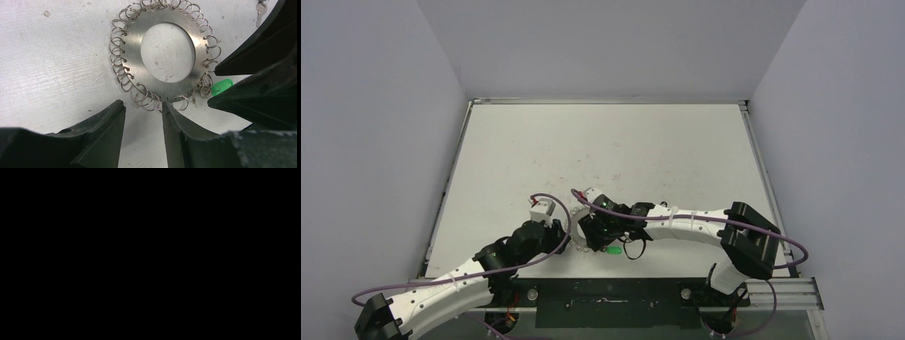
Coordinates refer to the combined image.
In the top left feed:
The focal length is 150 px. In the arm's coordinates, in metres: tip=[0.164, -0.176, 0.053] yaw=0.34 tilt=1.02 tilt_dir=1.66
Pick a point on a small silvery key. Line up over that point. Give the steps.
Small silvery key: pixel (259, 8)
Where the gripper would land: (130, 102)
Gap right in the image ≈ 0.254 m
Gap up in the image ≈ 0.181 m
Image right, in the arm's axes = (cos(yaw), sin(yaw)) = (cos(0.34), sin(0.34)) = (0.943, 0.333)
Image up, in the arm's axes = (-sin(yaw), cos(yaw)) = (-0.333, 0.943)
Move = gap right × image right + gap up × image up = 0.254 × (0.943, 0.333) + 0.181 × (-0.333, 0.943) = (0.179, 0.255) m
New position = tip + move = (0.164, -0.176) + (0.179, 0.255) = (0.343, 0.079) m
Distance to move = √(0.179² + 0.255²) = 0.312 m
Lined up to begin with (within 0.02 m)? 0.312 ≥ 0.02, so no
